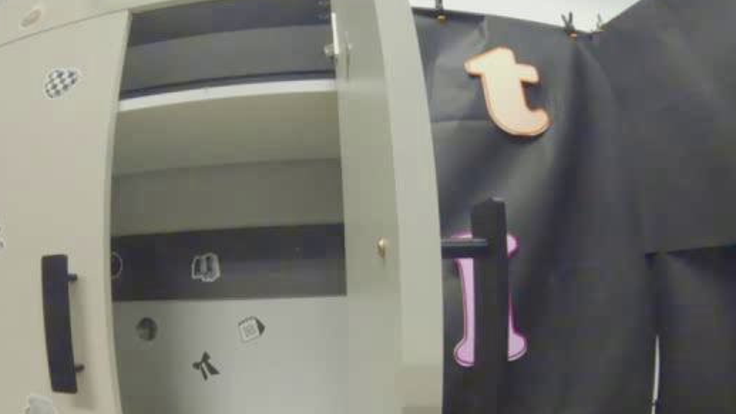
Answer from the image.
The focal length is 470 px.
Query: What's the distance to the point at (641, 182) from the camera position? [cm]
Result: 101.4 centimeters or so.
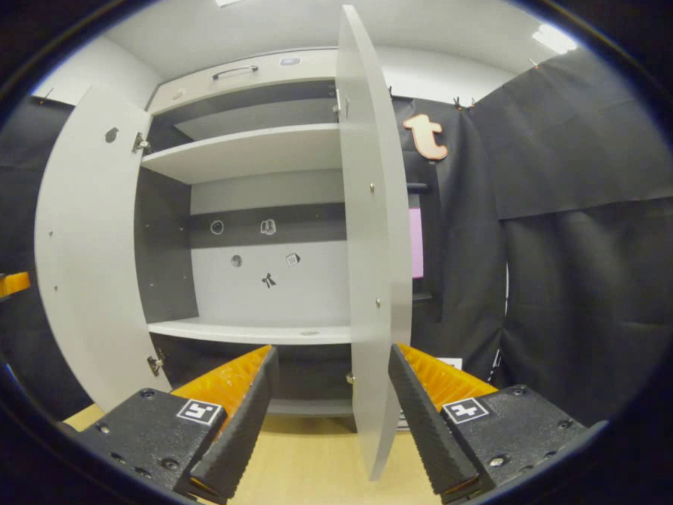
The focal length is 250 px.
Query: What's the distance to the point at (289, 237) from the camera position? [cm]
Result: 71.8 centimeters or so.
